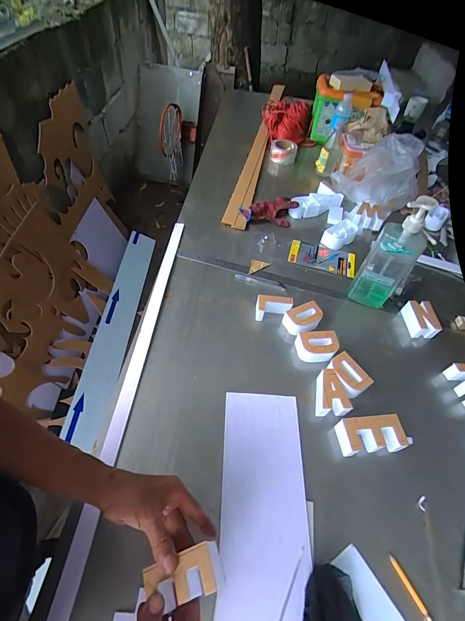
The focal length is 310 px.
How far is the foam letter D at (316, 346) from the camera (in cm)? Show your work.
Endpoints: (294, 345), (339, 345)
Actual span ≈ 10.0 cm
Span in the image = 339 − 294 = 45 px
Distance = focal length × actual span / span in the image = 310 × 10.0 / 45 = 68.9 cm
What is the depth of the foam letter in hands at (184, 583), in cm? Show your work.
Endpoints: (143, 595), (220, 560)
Actual span ≈ 10.1 cm
Span in the image = √((220 − 143)² + (595 − 560)²) = 85 px
Distance = focal length × actual span / span in the image = 310 × 10.1 / 85 = 36.8 cm
